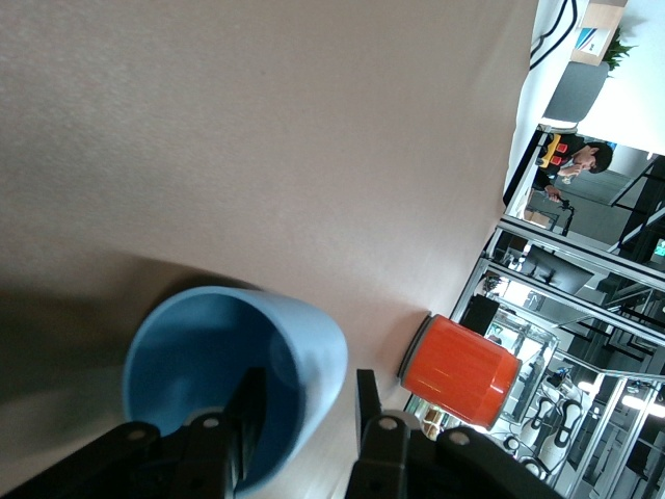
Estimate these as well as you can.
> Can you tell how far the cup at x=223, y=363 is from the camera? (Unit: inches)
8.0 inches.
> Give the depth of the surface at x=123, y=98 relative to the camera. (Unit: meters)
0.118 meters.
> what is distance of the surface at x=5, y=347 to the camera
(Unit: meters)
0.119 meters.
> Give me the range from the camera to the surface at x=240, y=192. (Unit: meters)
0.182 meters.
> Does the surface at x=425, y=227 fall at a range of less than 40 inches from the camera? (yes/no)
Yes.
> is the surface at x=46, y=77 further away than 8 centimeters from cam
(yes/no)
Yes.
